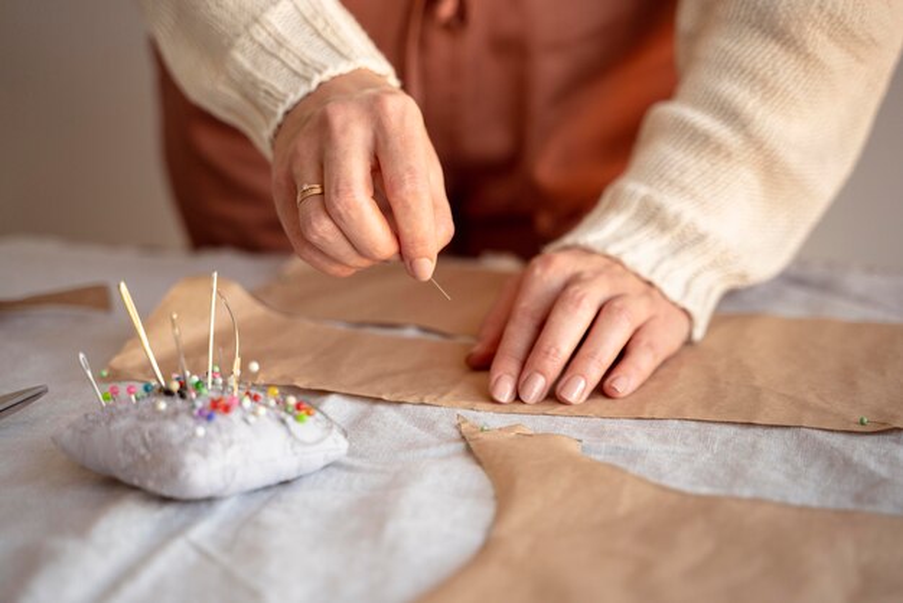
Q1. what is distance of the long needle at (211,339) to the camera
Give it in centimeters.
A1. 64.2 cm from the camera.

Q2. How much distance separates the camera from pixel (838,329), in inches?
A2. It's roughly 29.9 in from the lens.

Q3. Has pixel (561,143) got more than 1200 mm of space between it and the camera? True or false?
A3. False.

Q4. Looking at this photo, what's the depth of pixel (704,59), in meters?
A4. Pixel (704,59) sits about 0.783 m away.

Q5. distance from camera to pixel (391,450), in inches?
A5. Around 24.6 in.

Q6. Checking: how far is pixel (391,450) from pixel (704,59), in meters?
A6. 0.315 m

